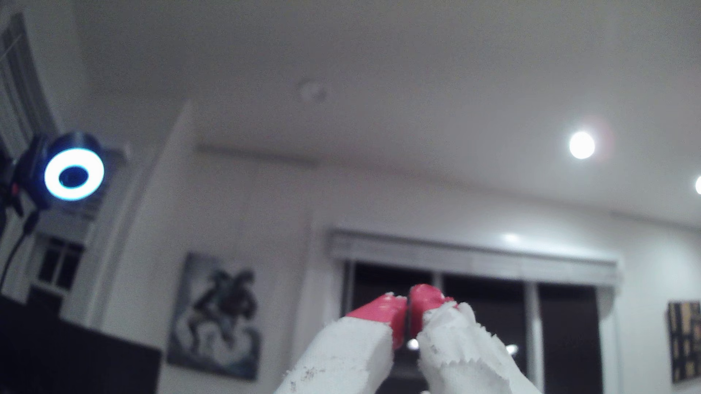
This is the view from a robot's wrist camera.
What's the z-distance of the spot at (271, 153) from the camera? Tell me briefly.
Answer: The distance from the camera to the spot at (271, 153) is 1.91 m.
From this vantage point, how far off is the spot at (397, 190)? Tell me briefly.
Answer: In camera coordinates, the spot at (397, 190) has a depth of 1.93 m.
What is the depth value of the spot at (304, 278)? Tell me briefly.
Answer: Looking through the camera, the spot at (304, 278) is about 1.67 m away.
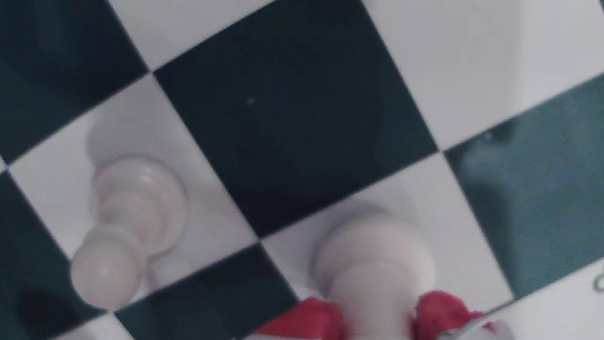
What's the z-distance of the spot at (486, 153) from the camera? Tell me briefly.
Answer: The distance from the camera to the spot at (486, 153) is 0.12 m.
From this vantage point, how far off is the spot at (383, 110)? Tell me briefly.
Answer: In camera coordinates, the spot at (383, 110) has a depth of 0.11 m.
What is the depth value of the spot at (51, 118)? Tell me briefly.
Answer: Looking through the camera, the spot at (51, 118) is about 0.12 m away.
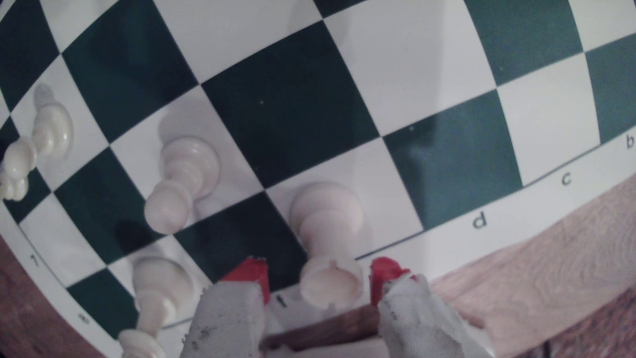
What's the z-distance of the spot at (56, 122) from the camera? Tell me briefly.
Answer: The distance from the camera to the spot at (56, 122) is 0.09 m.
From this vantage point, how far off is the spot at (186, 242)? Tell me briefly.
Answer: In camera coordinates, the spot at (186, 242) has a depth of 0.12 m.
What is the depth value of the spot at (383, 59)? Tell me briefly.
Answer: Looking through the camera, the spot at (383, 59) is about 0.10 m away.
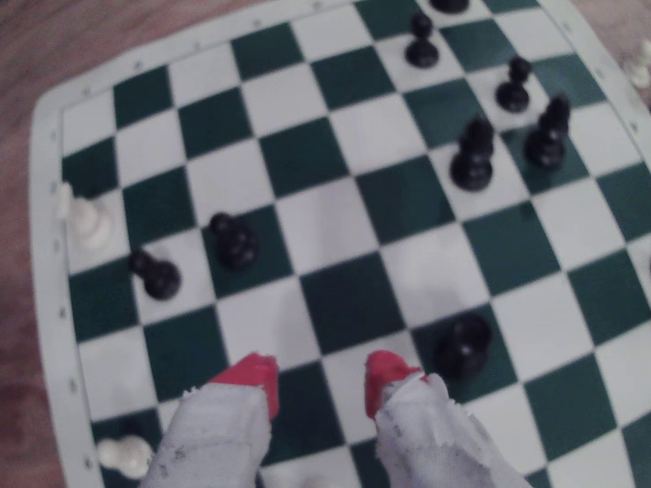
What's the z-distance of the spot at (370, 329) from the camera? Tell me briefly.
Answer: The distance from the camera to the spot at (370, 329) is 0.21 m.
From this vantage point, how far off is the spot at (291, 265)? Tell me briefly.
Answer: In camera coordinates, the spot at (291, 265) has a depth of 0.23 m.
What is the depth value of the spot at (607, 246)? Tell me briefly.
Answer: Looking through the camera, the spot at (607, 246) is about 0.21 m away.
